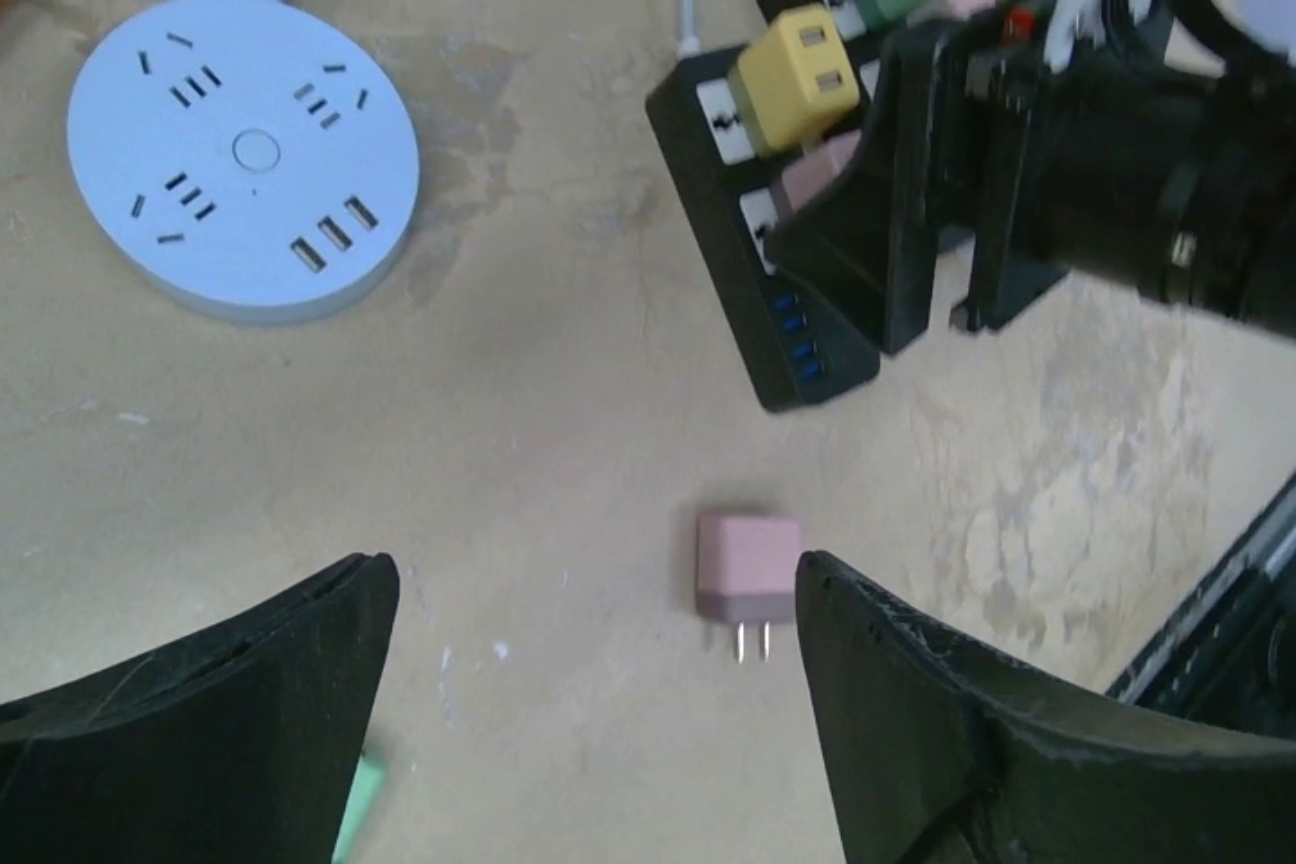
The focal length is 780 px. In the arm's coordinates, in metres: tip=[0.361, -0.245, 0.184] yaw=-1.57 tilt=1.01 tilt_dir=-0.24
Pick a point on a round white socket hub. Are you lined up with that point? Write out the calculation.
Round white socket hub: at (242, 130)
Going straight down, the gripper lands at: (459, 555)
Gap right in the image ≈ -0.083 m
Gap up in the image ≈ 0.142 m
Image right, in the arm's axes = (cos(yaw), sin(yaw)) = (cos(-1.57), sin(-1.57)) = (0.001, -1.000)
Image up, in the arm's axes = (-sin(yaw), cos(yaw)) = (1.000, 0.001)
Move = gap right × image right + gap up × image up = -0.083 × (0.001, -1.000) + 0.142 × (1.000, 0.001) = (0.142, 0.083) m
New position = tip + move = (0.361, -0.245) + (0.142, 0.083) = (0.503, -0.162) m
Length of the move = √(0.142² + 0.083²) = 0.164 m
Lined up (within 0.02 m)? 0.164 ≥ 0.02, so no
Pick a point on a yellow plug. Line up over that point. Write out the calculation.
Yellow plug: at (792, 81)
Going straight down, the gripper lands at: (459, 555)
Gap right in the image ≈ 0.107 m
Gap up in the image ≈ 0.179 m
Image right, in the arm's axes = (cos(yaw), sin(yaw)) = (cos(-1.57), sin(-1.57)) = (0.001, -1.000)
Image up, in the arm's axes = (-sin(yaw), cos(yaw)) = (1.000, 0.001)
Move = gap right × image right + gap up × image up = 0.107 × (0.001, -1.000) + 0.179 × (1.000, 0.001) = (0.179, -0.107) m
New position = tip + move = (0.361, -0.245) + (0.179, -0.107) = (0.540, -0.352) m
Length of the move = √(0.179² + (-0.107)²) = 0.209 m
Already lined up (within 0.02 m)? 0.209 ≥ 0.02, so no
